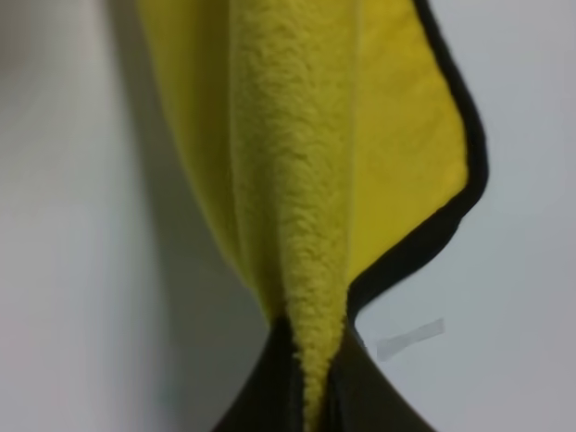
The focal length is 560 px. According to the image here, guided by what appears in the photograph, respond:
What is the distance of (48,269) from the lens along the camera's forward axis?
0.201 meters

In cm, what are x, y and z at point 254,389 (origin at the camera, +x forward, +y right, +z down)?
(8.8, -0.5, 2.7)

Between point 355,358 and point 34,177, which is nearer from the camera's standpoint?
point 355,358

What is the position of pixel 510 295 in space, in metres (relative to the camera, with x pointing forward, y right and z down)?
(0.277, 0.110, 0.039)

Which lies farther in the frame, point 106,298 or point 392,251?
point 392,251

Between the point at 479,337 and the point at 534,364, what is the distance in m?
0.037

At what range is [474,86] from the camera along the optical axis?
0.903ft

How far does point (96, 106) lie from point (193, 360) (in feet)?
0.340

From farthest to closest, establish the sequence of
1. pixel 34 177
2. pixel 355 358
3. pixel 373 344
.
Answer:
pixel 373 344, pixel 34 177, pixel 355 358

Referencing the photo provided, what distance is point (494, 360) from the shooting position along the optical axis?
27.1 centimetres

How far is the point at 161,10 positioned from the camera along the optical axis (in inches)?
8.32

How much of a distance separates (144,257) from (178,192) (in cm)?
2.8

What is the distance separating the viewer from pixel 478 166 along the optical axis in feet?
0.899

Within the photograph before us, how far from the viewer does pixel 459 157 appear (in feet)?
0.877

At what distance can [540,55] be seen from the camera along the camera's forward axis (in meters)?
0.292

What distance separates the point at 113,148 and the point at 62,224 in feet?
0.110

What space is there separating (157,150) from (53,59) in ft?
0.159

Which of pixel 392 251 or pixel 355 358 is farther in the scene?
pixel 392 251

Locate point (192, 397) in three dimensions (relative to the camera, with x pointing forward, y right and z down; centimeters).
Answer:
(21.8, -3.7, 7.0)

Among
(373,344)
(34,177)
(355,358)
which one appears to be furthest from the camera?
(373,344)

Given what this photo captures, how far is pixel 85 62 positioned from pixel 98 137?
0.028m

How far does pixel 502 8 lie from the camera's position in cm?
28.4

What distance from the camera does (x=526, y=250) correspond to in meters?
0.282
